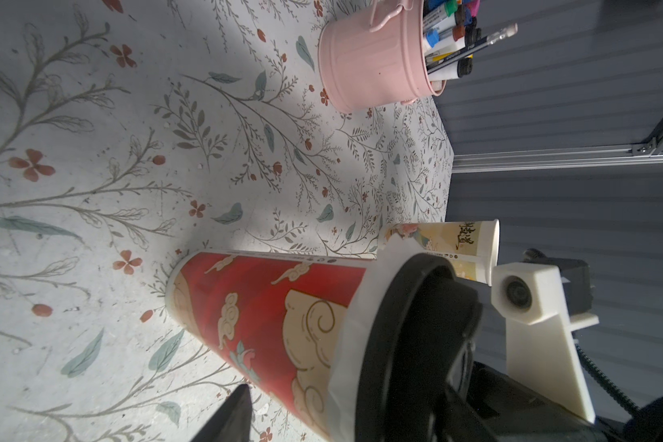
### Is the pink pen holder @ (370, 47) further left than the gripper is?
Nope.

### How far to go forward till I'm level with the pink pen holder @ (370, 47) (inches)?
9.9

